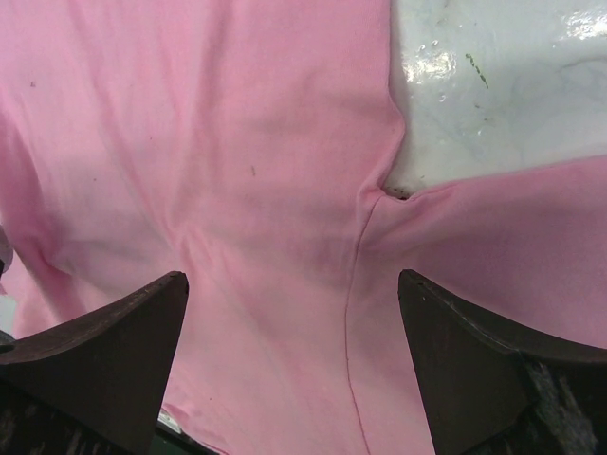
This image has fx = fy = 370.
Query: Estimate how far from the lens the point at (x=66, y=149) is. Use m. Format: JSON
Result: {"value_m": 0.280}
Query: In terms of depth, which comes first from the camera: the point at (x=271, y=282) or the point at (x=349, y=62)? Format: JSON
Result: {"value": "point at (x=349, y=62)"}
Query: Please report how much more distance separates the camera from the point at (x=433, y=221) than from the point at (x=99, y=435). Use m. Format: JSON
Result: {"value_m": 0.058}
Query: What's the distance from my viewpoint to the point at (x=42, y=361) in m? Format: JSON
Result: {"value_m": 0.067}
Query: Find the depth of the point at (x=290, y=292). Use m. Format: JSON
Result: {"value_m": 0.198}
Query: Could you tell me how far apart the point at (x=433, y=221) and the point at (x=66, y=149) really are in m? Format: JSON
Result: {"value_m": 0.274}
